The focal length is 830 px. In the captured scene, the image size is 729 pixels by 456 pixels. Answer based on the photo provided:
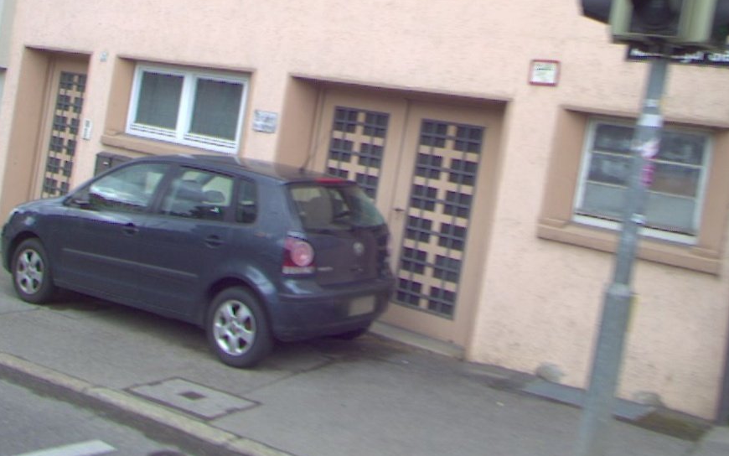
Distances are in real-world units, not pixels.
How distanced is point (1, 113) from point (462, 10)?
277 inches

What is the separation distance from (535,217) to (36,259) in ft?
14.5

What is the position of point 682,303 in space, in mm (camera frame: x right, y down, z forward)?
(2332, 530, 6119)

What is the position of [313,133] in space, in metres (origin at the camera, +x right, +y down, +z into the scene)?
(-0.52, -0.93, 8.44)

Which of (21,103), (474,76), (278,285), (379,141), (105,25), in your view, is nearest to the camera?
(278,285)

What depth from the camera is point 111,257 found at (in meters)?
6.90

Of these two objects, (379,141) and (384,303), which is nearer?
(384,303)

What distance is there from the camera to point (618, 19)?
4.26 meters

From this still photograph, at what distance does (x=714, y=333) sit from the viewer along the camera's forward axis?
600 centimetres

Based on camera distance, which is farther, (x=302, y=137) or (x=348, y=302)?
(x=302, y=137)

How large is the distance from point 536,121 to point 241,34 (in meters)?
3.52

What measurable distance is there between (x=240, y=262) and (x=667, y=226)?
3.26 m

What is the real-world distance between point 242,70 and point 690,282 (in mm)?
5032

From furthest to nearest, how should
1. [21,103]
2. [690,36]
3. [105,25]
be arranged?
[21,103]
[105,25]
[690,36]

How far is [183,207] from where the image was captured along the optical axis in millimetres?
6646

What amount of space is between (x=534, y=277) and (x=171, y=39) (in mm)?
5014

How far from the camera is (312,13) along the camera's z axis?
321 inches

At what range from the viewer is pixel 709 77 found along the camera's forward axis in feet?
19.8

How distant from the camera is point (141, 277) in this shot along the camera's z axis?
21.9 feet

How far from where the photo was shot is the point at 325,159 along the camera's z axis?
8.42m

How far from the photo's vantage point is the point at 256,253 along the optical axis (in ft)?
20.0

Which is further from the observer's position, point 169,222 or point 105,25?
point 105,25

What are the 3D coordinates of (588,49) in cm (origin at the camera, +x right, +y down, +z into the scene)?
(179, -138, 655)
